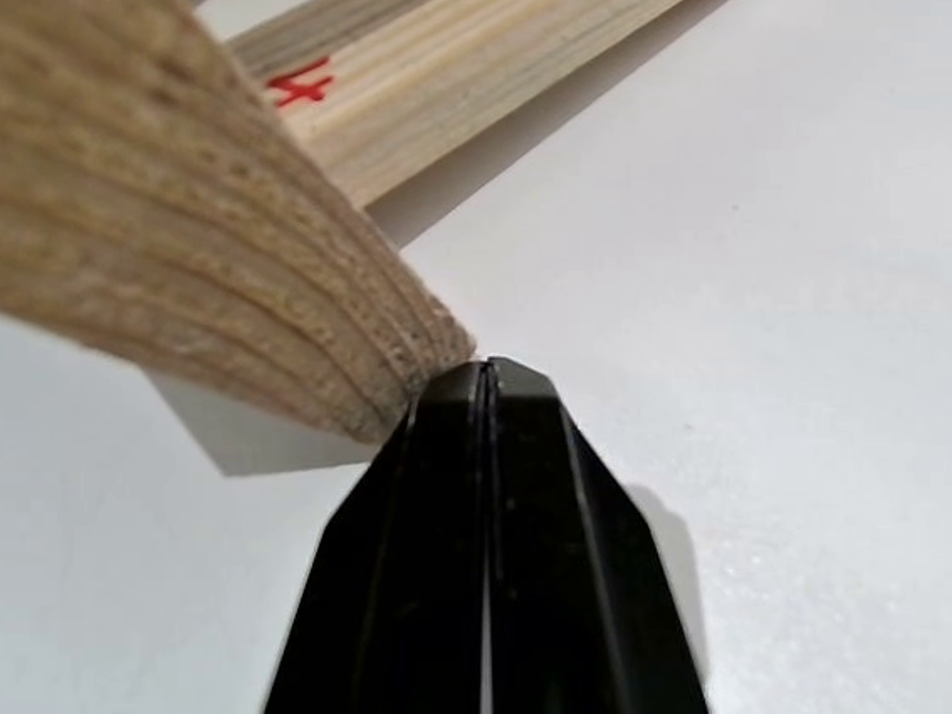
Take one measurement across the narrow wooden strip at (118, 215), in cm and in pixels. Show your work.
True span ≈ 3.6 cm
Edges: (6, 311), (258, 97)
Apparent span = sqrt((258 - 6)^2 + (311 - 97)^2) = 331 px
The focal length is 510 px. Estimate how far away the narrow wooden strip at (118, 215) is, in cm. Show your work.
Distance from the camera = focal length * true span / apparent span = 510 * 3.6 / 331 = 5.5 cm
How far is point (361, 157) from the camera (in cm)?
10.5
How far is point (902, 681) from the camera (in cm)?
7.3
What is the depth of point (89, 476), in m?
0.112
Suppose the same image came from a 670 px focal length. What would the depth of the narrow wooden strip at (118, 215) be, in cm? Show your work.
Distance from the camera = focal length * true span / apparent span = 670 * 3.6 / 331 = 7.3 cm
